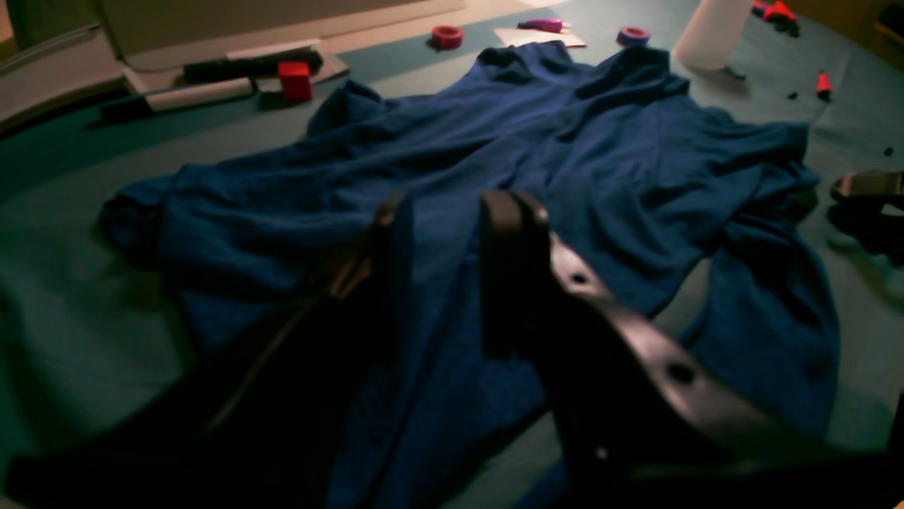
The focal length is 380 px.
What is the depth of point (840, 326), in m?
0.281
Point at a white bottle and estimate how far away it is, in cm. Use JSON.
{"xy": [704, 48], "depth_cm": 59.1}
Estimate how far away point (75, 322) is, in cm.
23.4
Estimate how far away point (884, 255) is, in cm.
34.0
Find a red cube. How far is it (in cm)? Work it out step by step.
Position in the image: (293, 69)
Endpoints: (292, 61), (298, 101)
Size in pixels = √((298 - 292)² + (101 - 61)²) = 40 px
Real size ≈ 4.2 cm
Depth = focal length × real size / size in pixels = 380 × 4.2 / 40 = 39.9 cm
